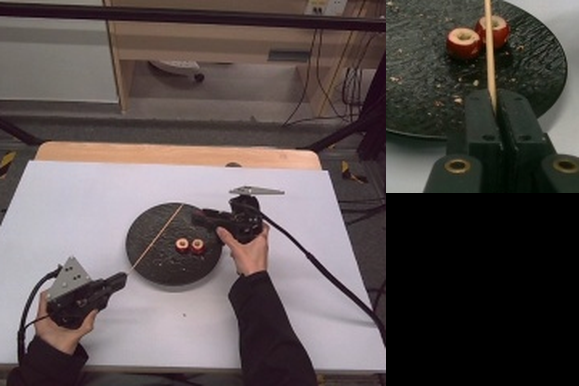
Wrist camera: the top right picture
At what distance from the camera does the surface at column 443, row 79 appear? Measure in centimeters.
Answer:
24.2 centimeters
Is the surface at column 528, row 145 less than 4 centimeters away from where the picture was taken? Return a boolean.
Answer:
False
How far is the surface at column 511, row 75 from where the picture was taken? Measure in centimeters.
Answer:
25.5 centimeters
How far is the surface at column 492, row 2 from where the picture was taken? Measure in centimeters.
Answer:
32.5 centimeters
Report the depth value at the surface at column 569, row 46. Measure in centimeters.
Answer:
32.3 centimeters
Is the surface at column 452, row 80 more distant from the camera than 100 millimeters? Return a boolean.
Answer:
True
